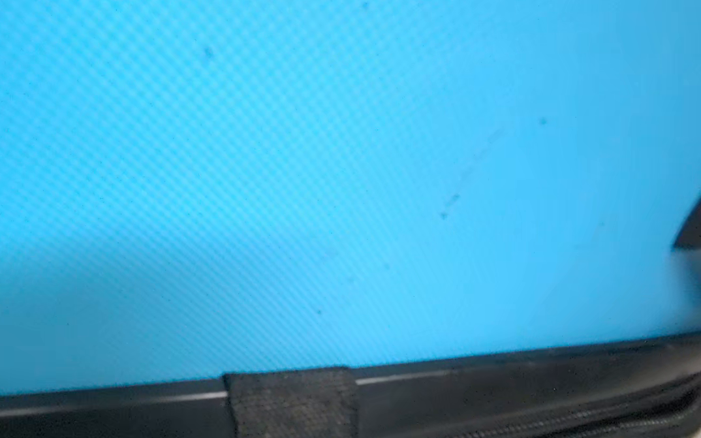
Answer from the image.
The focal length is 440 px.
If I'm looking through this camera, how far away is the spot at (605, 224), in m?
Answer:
0.081
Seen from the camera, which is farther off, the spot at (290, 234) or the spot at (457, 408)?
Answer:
spot at (457, 408)
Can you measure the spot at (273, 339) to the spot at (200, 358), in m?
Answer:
0.012
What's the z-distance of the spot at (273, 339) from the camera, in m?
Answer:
0.070
